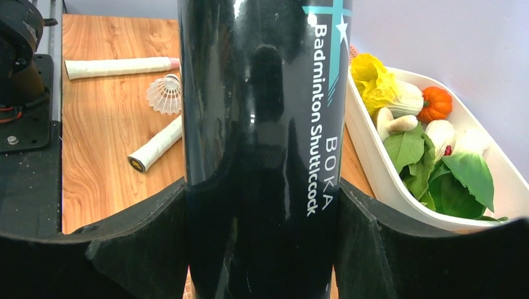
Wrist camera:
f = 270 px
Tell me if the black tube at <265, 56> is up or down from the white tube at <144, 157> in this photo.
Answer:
up
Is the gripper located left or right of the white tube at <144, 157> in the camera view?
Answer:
right
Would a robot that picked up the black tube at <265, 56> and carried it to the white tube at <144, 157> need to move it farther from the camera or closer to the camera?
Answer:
farther
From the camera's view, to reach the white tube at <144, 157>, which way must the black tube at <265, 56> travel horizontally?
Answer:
left
